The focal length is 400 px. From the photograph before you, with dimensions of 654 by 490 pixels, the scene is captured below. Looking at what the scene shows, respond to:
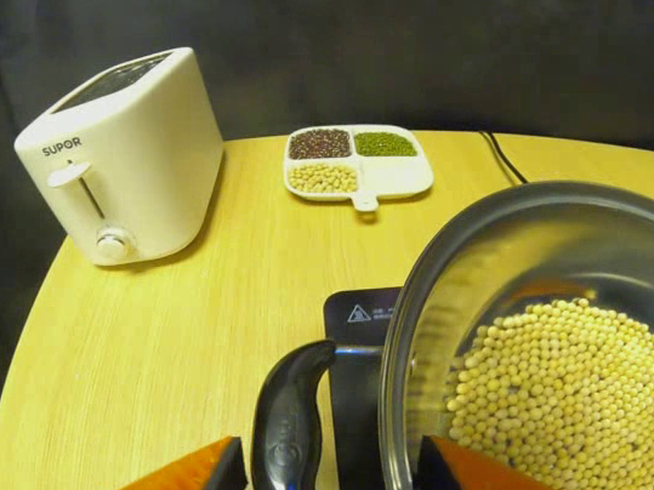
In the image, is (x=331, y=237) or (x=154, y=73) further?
(x=331, y=237)

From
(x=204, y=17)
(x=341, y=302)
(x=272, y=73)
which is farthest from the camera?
(x=272, y=73)

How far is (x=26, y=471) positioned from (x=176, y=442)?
0.457 ft

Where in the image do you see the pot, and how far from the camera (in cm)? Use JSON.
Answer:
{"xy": [593, 388], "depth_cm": 17.4}

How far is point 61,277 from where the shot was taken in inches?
12.73

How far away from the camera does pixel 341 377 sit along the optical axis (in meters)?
0.20

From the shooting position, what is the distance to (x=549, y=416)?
0.541 ft

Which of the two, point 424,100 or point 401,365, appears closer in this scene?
point 401,365

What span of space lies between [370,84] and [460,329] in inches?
14.94

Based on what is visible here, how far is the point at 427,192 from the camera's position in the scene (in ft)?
1.30

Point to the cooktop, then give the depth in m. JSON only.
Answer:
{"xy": [365, 313], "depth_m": 0.226}

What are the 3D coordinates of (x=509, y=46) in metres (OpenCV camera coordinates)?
(0.224, -0.291, 0.390)

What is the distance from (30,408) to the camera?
21.5 cm

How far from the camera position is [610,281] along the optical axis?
20.6 cm

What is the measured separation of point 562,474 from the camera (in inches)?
5.48

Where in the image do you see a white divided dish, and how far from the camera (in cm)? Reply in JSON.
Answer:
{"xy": [357, 163], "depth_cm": 41.5}

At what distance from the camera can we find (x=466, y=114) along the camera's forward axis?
483 millimetres

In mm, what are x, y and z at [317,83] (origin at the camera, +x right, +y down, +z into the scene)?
(-12, -229, 444)

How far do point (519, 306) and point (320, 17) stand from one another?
1.291 ft

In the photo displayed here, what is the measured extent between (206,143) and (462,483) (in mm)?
375
